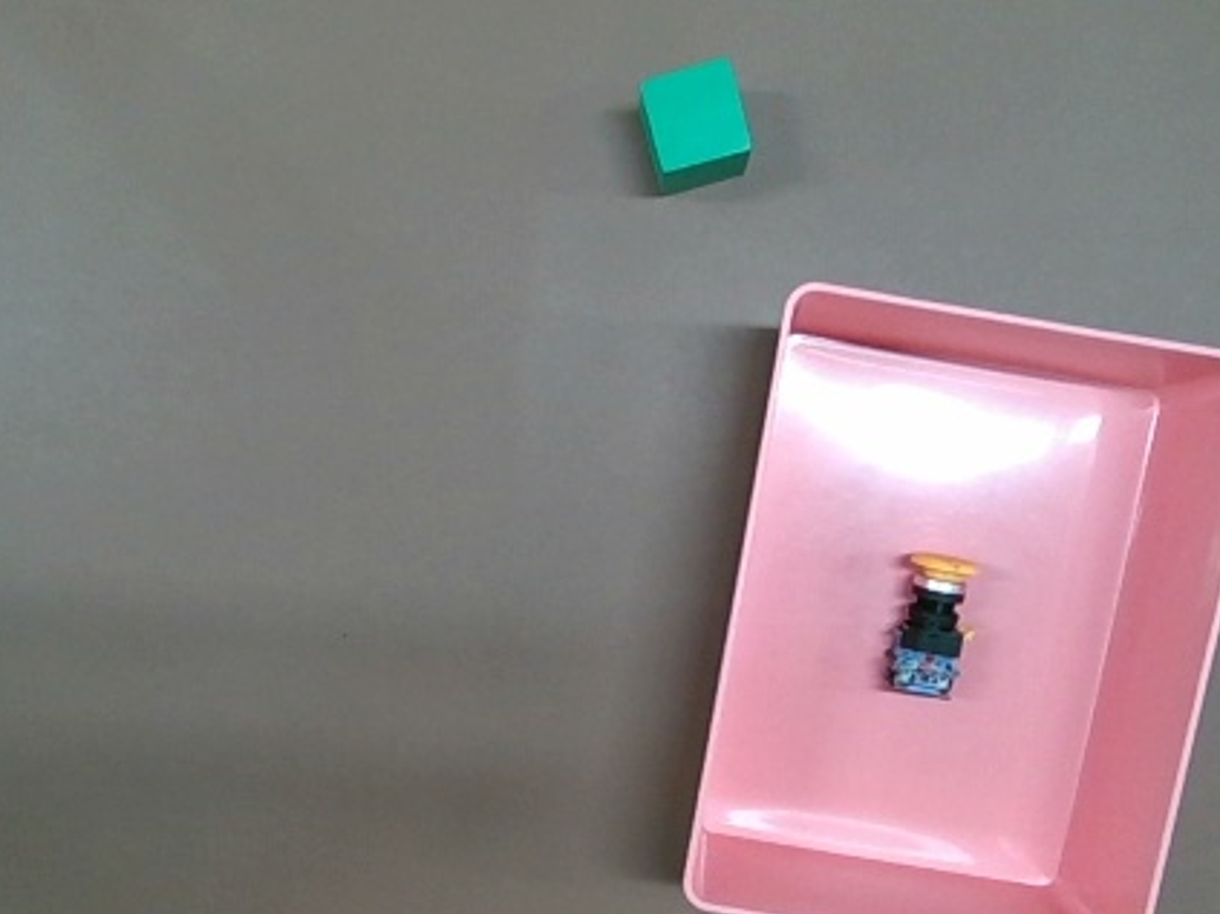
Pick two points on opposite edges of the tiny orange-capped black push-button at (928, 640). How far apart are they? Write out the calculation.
Actual span ≈ 8.1 cm
Edges: (918, 696), (944, 557)
Apparent span = √((944 - 918)² + (696 - 557)²) = 141 px
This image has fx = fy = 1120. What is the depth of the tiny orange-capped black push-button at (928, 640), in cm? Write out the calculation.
Depth = focal length · actual span / apparent span = 1120 · 8.1 / 141 = 64.3 cm
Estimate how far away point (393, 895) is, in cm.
69.4
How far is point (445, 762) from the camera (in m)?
0.682
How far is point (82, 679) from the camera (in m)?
0.686
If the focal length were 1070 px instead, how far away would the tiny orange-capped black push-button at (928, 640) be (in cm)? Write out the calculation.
Depth = focal length · actual span / apparent span = 1070 · 8.1 / 141 = 61.5 cm
